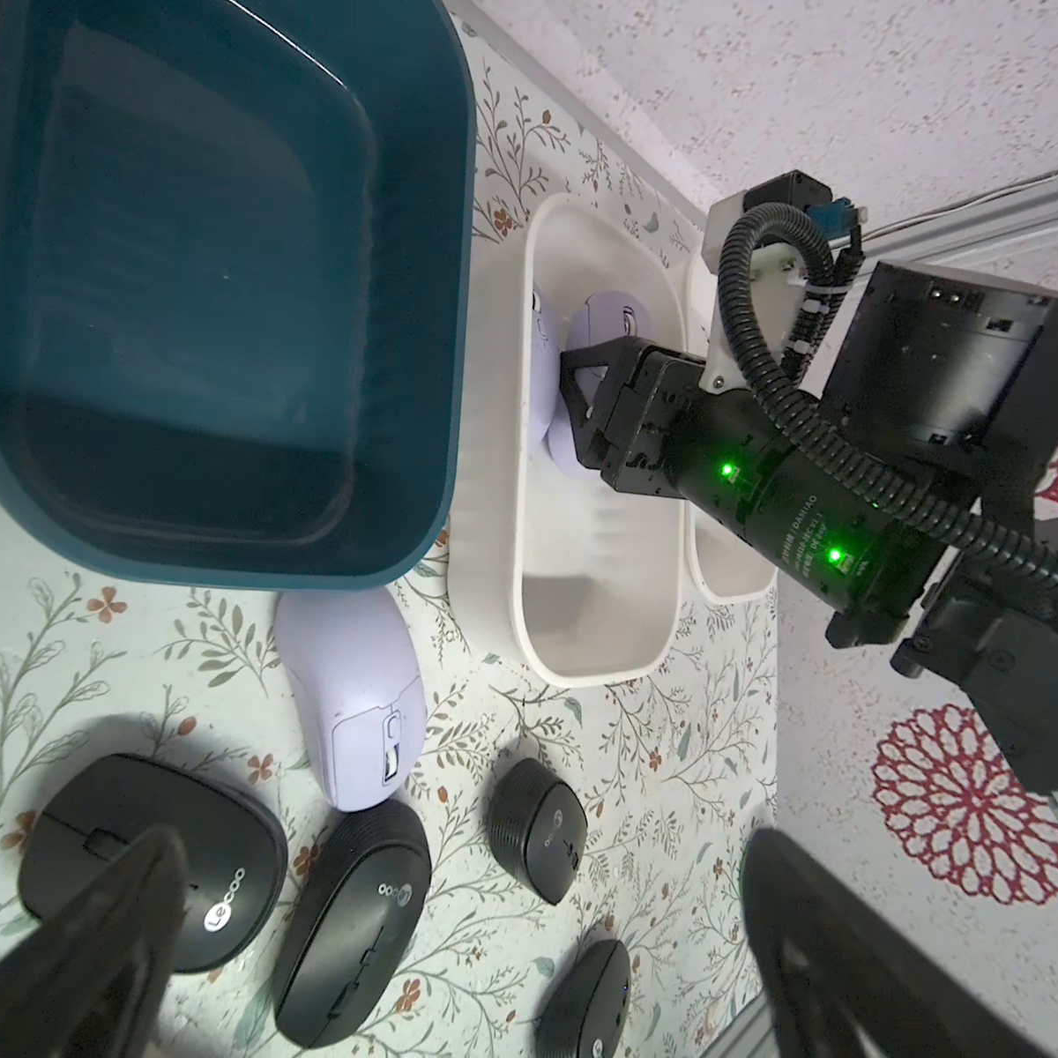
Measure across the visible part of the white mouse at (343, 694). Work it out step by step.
Physical span ≈ 5.5 cm
Opposite edges: (297, 708), (419, 673)
Apparent span = √((419 − 297)² + (708 − 673)²) = 127 px
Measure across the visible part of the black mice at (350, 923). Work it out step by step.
Physical span ≈ 5.6 cm
Opposite edges: (296, 900), (405, 948)
Apparent span = √((405 − 296)² + (948 − 900)²) = 119 px
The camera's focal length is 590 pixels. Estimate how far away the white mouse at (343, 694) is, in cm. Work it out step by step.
Distance from the camera = focal length × physical span / apparent span = 590 × 5.5 / 127 = 25.6 cm
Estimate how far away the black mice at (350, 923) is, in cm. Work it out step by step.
Distance from the camera = focal length × physical span / apparent span = 590 × 5.6 / 119 = 27.8 cm
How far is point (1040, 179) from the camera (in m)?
0.54
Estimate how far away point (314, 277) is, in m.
0.29
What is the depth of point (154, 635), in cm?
23.5
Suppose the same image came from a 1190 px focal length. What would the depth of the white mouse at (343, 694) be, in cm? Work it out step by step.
Distance from the camera = focal length × physical span / apparent span = 1190 × 5.5 / 127 = 51.5 cm
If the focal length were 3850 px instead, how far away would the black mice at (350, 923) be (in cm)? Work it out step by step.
Distance from the camera = focal length × physical span / apparent span = 3850 × 5.6 / 119 = 181.2 cm
